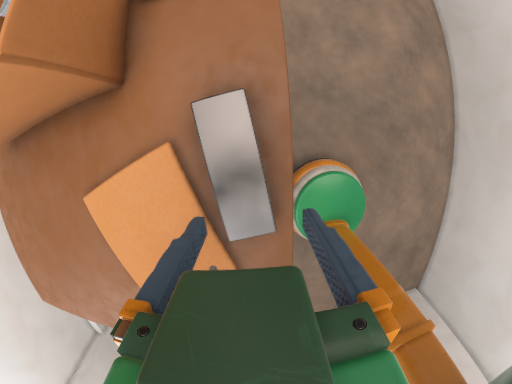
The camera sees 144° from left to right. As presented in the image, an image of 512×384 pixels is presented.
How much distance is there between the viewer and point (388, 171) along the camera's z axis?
1020 millimetres

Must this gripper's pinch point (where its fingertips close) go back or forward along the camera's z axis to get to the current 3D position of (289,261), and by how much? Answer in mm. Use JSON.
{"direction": "forward", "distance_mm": 79}

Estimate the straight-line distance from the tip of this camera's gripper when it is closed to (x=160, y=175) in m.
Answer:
0.114

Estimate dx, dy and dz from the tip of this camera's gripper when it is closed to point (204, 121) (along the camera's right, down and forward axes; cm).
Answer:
(-4.3, -8.6, -0.1)

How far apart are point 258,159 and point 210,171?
44 mm

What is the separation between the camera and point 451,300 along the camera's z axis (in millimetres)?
911

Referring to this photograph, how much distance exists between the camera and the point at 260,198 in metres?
0.188

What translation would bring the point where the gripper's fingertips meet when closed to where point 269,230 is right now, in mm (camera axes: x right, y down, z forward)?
(15, 13, 32)

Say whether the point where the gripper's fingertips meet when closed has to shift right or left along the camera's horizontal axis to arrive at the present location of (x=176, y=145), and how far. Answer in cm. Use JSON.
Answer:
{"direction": "left", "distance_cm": 8.2}

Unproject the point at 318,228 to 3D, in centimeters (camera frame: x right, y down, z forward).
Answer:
(4.1, 2.4, 12.9)

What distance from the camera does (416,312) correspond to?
332 mm

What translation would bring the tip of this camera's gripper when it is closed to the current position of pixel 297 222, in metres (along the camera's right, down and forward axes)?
(0.183, 0.109, 0.707)

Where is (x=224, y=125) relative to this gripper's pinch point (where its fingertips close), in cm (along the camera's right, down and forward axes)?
(-2.5, -8.2, 0.1)

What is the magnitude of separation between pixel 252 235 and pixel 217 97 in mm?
134

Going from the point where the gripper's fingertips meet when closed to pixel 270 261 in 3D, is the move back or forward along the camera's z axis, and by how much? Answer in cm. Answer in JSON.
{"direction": "forward", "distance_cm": 7.8}

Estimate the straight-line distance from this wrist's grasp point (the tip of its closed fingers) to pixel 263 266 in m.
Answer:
0.107

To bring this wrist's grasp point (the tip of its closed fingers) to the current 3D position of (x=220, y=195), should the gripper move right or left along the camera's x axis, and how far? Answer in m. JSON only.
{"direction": "left", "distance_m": 0.031}

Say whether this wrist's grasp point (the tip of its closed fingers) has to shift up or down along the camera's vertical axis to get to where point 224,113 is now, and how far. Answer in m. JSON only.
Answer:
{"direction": "up", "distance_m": 0.092}

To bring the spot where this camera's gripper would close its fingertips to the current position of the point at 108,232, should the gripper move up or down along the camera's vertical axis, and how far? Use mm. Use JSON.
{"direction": "down", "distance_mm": 29}

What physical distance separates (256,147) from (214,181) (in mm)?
49
